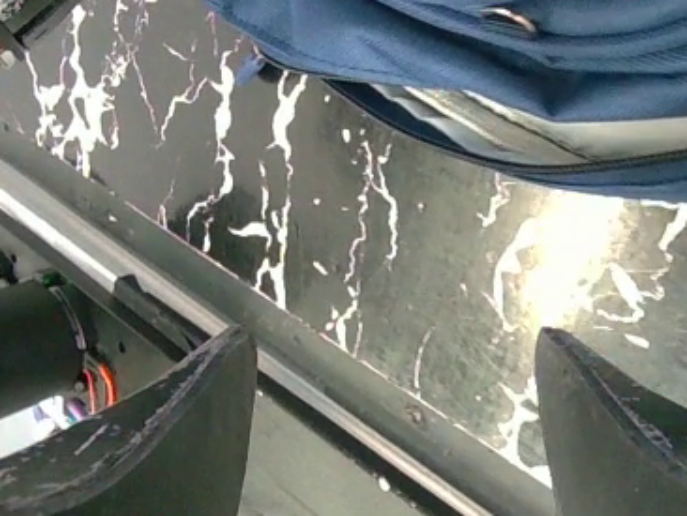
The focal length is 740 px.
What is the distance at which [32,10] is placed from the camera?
8.73 inches

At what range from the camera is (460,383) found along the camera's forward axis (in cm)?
25.5

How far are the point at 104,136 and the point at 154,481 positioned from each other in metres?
0.30

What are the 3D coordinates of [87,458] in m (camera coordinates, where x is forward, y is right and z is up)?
(0.087, -0.029, -0.023)

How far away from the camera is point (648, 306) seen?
205 millimetres

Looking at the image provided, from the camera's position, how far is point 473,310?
0.802ft

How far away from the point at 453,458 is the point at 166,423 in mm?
195

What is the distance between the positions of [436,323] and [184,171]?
0.451 ft

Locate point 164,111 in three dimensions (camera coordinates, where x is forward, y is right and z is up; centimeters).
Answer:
(32.6, -7.7, 6.4)

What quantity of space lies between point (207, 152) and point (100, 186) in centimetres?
9.3

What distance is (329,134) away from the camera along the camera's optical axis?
268 mm

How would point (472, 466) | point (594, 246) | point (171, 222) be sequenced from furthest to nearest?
point (171, 222) → point (472, 466) → point (594, 246)

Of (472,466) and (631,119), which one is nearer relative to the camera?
(631,119)

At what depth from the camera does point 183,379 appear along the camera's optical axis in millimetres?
115

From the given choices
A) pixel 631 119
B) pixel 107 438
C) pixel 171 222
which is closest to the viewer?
pixel 107 438

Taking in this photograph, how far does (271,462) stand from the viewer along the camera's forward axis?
0.33 m

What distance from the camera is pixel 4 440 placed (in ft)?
1.56

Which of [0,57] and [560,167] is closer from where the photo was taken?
[560,167]

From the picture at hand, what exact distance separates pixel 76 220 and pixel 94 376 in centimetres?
8.5

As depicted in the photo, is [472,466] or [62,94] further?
[62,94]

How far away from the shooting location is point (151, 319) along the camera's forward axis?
367 mm

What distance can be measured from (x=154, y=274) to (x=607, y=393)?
0.982ft

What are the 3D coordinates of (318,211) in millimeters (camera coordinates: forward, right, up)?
(280, -9, 18)
